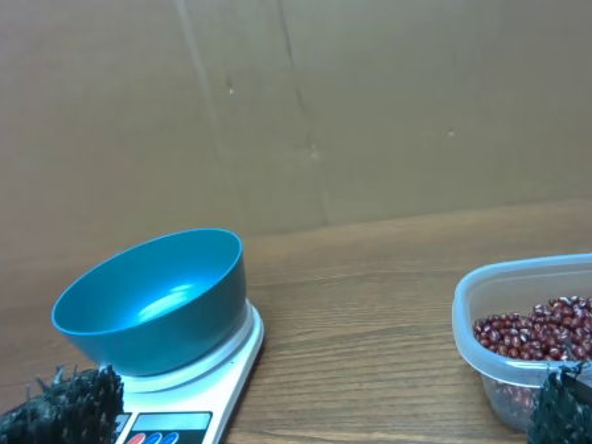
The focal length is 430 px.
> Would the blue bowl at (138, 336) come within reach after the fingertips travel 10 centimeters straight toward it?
nope
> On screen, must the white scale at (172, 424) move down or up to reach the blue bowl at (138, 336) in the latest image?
up
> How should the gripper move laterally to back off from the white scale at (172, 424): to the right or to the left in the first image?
right
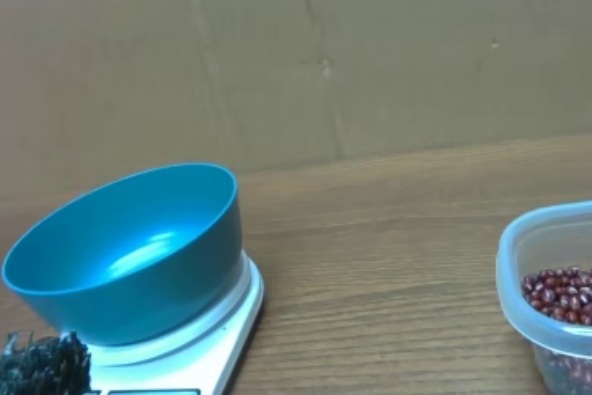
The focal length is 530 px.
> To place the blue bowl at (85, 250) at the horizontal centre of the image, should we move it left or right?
right
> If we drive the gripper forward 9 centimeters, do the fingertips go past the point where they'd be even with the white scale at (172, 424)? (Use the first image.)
nope
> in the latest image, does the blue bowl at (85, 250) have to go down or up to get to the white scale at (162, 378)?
down
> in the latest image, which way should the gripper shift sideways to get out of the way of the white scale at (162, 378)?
right
